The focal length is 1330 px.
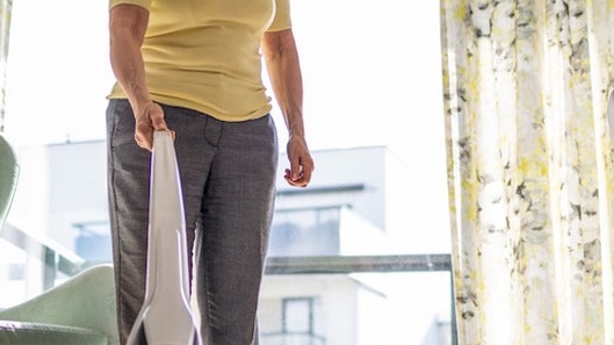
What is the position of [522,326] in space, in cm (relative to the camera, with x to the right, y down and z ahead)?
(58, 42, 358)

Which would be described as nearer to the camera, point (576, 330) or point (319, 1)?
point (576, 330)

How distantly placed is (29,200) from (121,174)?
208 cm

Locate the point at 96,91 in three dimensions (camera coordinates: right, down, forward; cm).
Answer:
(-68, -26, 431)

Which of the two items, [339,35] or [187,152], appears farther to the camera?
[339,35]

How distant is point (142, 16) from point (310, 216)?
2013 millimetres

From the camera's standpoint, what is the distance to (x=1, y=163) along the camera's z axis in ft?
11.0

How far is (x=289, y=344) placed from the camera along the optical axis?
410 cm

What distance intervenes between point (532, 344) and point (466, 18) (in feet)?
3.08

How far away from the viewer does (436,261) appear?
4.09m

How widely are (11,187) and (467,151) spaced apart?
1.24 meters

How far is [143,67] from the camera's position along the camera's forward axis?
218 cm

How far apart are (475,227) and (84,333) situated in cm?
124

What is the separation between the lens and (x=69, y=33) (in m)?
4.32

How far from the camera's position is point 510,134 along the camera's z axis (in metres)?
3.70

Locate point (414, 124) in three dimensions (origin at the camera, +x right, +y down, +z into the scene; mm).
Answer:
(343, -151, 4209)

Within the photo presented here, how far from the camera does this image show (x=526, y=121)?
3.68 metres

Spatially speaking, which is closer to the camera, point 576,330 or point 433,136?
point 576,330

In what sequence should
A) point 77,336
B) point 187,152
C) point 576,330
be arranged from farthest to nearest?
point 576,330 > point 77,336 > point 187,152

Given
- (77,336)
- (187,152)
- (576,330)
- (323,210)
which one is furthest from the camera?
(323,210)

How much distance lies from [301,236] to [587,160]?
0.98m

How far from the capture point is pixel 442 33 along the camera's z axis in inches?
149

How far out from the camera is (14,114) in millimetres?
4189
